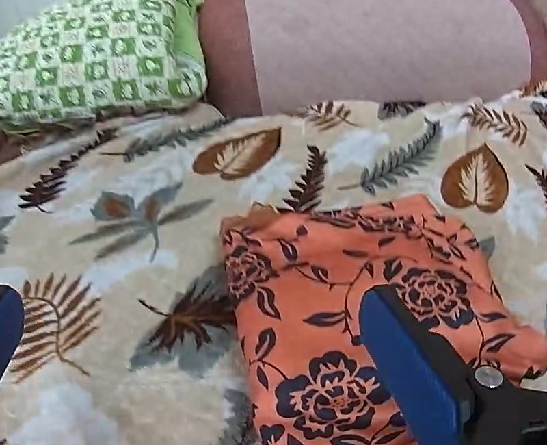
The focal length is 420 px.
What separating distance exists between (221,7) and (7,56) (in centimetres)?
43.6

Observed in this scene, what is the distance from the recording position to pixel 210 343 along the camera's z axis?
373 millimetres

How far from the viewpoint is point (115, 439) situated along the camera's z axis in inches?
11.05

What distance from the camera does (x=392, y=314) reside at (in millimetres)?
99

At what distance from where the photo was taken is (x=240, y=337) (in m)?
0.330

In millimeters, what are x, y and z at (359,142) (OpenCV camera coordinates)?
(138, -121, 641)

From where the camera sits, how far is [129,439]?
28.5cm

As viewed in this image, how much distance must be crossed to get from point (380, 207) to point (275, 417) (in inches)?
10.81

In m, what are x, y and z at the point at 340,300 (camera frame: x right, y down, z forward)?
(0.056, 0.065, 0.341)

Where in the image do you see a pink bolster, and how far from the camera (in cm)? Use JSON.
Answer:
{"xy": [368, 42], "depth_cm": 72.6}

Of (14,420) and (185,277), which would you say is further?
(185,277)

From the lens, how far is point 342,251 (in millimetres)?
399

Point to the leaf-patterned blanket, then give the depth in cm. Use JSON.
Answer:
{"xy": [122, 220], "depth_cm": 50.9}

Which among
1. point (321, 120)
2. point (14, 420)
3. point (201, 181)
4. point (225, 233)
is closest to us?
point (14, 420)

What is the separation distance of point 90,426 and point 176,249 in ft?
0.771

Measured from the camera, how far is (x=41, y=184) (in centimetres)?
56.4

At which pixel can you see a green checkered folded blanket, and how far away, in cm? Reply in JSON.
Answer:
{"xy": [81, 56], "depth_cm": 61.6}

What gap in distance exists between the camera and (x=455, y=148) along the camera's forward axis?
61.0 centimetres

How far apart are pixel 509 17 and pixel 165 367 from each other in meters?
0.928

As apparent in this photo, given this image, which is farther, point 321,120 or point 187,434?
point 321,120
